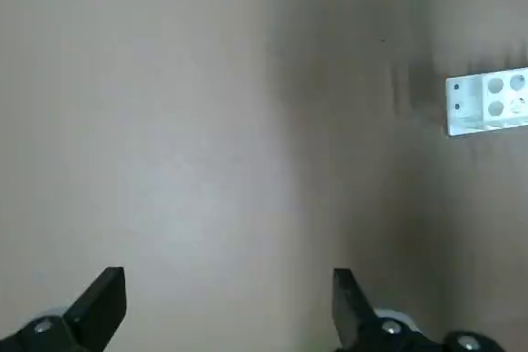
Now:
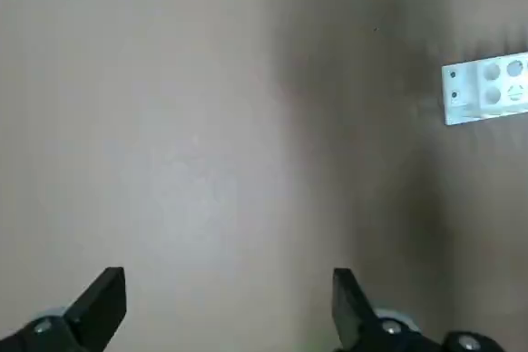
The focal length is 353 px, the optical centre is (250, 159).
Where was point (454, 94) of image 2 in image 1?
[457, 106]
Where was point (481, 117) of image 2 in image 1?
[483, 129]
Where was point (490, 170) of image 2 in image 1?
[489, 180]
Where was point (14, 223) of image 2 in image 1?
[17, 221]
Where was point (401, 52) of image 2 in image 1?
[407, 63]
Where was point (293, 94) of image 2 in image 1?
[301, 101]
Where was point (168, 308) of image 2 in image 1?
[169, 309]
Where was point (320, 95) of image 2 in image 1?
[327, 103]
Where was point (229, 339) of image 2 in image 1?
[228, 342]
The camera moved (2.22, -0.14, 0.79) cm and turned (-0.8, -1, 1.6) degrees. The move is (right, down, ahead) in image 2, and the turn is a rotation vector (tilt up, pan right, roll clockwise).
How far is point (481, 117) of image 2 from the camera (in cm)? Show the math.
Match in image 1: (483, 129)
Lens distortion: small
With the camera's turn undone = (483, 129) rotated by (0.8, 1, -1.6) degrees = (491, 117)
Disparity in x = 491 - 481 = 10 px
Pixels from centre = 491 - 250 = 241 px
Depth = (focal length · move right - pixels from centre · move ahead) / disparity = (353 · 2.22 - 241 · 0.79) / 10 = (783.66 - 190.39) / 10 = 593.27 / 10 = 59.3 cm
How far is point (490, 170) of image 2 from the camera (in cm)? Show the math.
Match in image 1: (489, 180)
Lens distortion: small
With the camera's turn undone = (489, 180) rotated by (0.8, 1, -1.6) degrees = (498, 168)
Disparity in x = 498 - 490 = 8 px, too small to triangulate
Depth ≈ 62.3 cm
